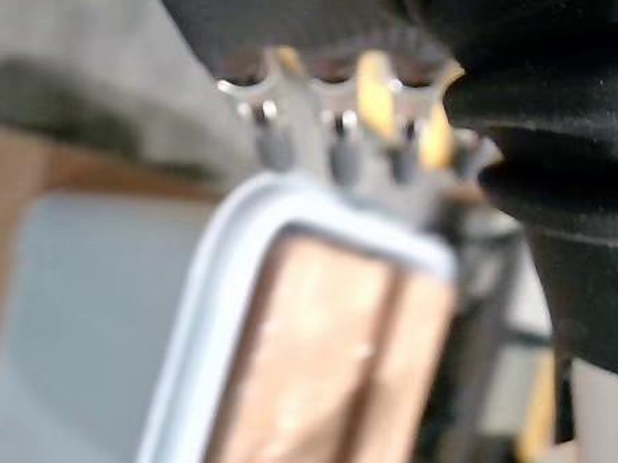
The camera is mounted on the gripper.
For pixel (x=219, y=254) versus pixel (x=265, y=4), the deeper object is pixel (x=219, y=254).
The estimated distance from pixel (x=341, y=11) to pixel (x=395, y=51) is 18 millimetres.
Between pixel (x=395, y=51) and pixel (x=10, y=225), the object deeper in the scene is pixel (x=10, y=225).
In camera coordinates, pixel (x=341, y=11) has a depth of 85 millimetres.
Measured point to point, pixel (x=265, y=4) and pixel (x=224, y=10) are 9 millimetres apart.
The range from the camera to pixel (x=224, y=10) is 90 millimetres.
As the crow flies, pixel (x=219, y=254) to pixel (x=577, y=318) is 189 millimetres.
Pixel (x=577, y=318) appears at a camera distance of 79 millimetres.
